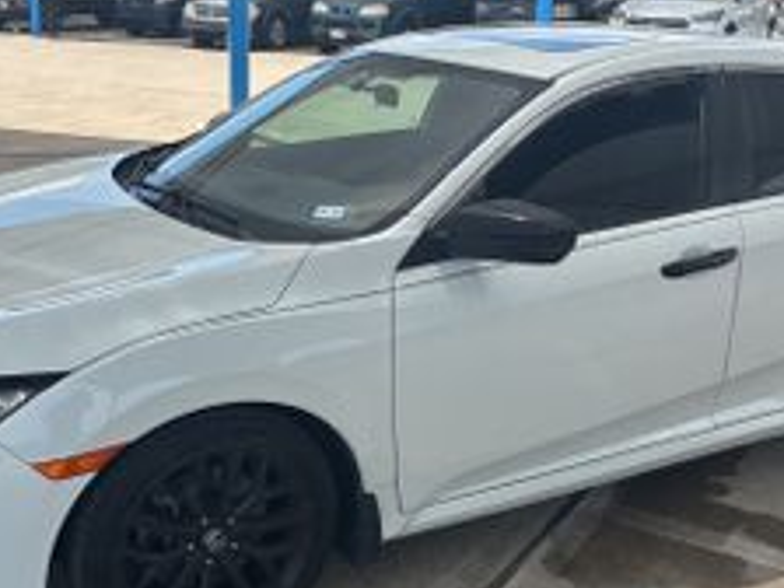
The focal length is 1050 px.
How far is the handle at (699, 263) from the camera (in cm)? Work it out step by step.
Edge pixels: (660, 271), (737, 253)
Actual size ≈ 22.2 cm
Size in pixels = √((737 - 660)² + (271 - 253)²) = 79 px
Depth = focal length × actual size / size in pixels = 1050 × 22.2 / 79 = 295.1 cm
